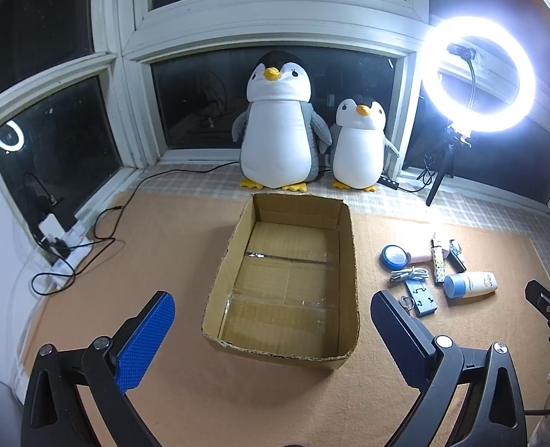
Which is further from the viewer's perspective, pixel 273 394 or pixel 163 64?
pixel 163 64

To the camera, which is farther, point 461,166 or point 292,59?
point 461,166

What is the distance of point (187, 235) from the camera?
427 mm

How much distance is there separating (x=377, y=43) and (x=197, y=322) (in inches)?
24.17

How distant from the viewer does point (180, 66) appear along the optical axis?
49.0 centimetres

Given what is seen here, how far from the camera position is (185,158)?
65.3 centimetres

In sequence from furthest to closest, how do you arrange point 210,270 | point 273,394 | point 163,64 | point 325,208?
point 163,64 → point 325,208 → point 210,270 → point 273,394

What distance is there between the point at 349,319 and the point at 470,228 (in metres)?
0.433

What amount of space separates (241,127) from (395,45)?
39.8 cm

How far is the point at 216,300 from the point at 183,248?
16.3cm

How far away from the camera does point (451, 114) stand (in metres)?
0.361

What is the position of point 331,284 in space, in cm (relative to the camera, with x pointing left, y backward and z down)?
(-8.5, -33.8, 9.2)

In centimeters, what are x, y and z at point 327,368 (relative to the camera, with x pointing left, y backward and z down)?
(-6.7, -24.9, 18.3)

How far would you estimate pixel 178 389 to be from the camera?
0.736 feet

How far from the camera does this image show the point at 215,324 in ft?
0.885

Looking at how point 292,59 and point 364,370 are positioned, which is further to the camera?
point 292,59

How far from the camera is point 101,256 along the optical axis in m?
0.382

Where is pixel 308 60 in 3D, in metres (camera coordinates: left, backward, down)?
(-0.078, -0.449, -0.382)

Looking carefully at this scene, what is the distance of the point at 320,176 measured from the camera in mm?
577

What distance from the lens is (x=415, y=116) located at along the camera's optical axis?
467mm

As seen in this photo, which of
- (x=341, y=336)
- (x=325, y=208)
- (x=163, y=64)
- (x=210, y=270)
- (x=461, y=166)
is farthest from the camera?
(x=461, y=166)

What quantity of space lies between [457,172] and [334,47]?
51.3 cm

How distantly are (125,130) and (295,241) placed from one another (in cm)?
57.7
